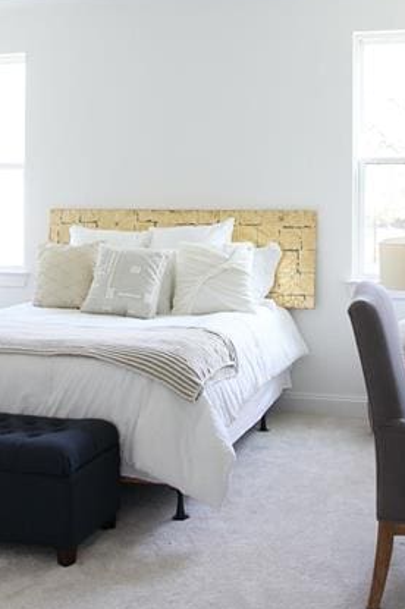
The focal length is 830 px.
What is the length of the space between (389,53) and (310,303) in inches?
65.2

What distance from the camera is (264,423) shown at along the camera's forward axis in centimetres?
488

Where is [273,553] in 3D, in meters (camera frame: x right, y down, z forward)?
(0.26, 0.91, 3.12)

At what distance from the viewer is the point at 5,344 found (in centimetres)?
357

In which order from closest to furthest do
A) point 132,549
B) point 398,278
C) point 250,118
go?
1. point 132,549
2. point 398,278
3. point 250,118

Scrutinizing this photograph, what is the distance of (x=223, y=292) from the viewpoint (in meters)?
4.59

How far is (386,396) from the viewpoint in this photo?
2574 mm

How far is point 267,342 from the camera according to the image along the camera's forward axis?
14.6 ft

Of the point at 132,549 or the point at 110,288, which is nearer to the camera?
the point at 132,549

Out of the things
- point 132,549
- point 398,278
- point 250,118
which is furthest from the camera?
point 250,118

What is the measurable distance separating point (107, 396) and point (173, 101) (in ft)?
8.94

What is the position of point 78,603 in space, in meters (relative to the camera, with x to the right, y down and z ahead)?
(-0.40, 0.96, 2.76)

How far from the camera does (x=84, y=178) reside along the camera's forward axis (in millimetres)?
5753

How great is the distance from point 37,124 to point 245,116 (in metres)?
1.55

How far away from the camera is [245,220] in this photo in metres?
5.28

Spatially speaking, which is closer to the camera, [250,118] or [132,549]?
[132,549]

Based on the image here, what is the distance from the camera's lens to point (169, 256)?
15.5ft

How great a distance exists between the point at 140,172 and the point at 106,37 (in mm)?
962

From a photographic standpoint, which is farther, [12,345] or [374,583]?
[12,345]

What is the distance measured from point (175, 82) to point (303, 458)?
8.63 ft

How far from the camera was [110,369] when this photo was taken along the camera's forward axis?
11.0 ft

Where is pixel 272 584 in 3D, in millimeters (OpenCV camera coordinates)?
(237, 942, 2872)

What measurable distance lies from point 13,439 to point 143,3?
11.4ft
